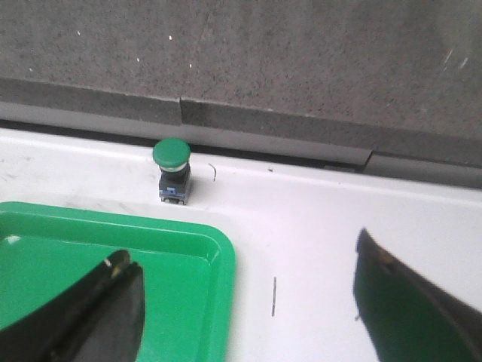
### If you ran np.fliplr on the photo, which side would the green tray at (50, 245) appear on, left or right?
right

### Suppose a fan blew on the green tray at (50, 245) from the side that faces away from the centre of the picture. Which way would it get pushed, right or left?
right

